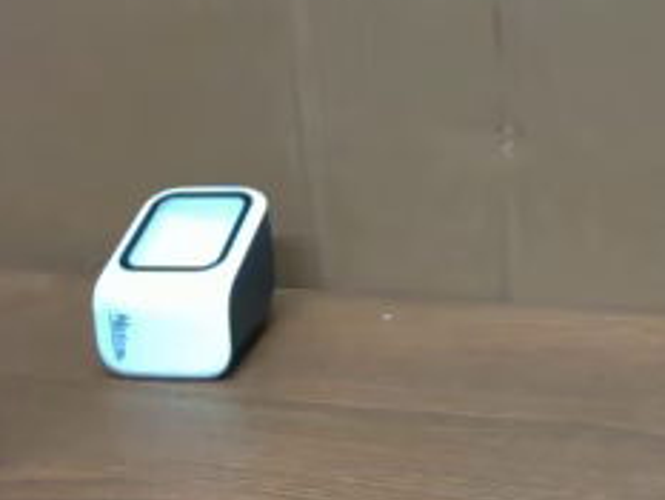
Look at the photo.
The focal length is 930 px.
Query: which one closer to camera, the surface at <489, 38> or the surface at <61, 224>?
Result: the surface at <489, 38>
Query: I'm trying to figure out if the surface at <398, 275> or the surface at <420, 424> is closer to the camera. Which?
Result: the surface at <420, 424>
Query: Distance from camera to the surface at <563, 272>: does it exceed 100 centimetres? Reply YES or NO.
Result: NO
Query: Quick check: how far is the surface at <398, 275> from the surface at <61, 224>? Round it.
Result: 30 centimetres
Query: I want to know how far the surface at <272, 141> is from the camera. Round it.
Result: 69 centimetres
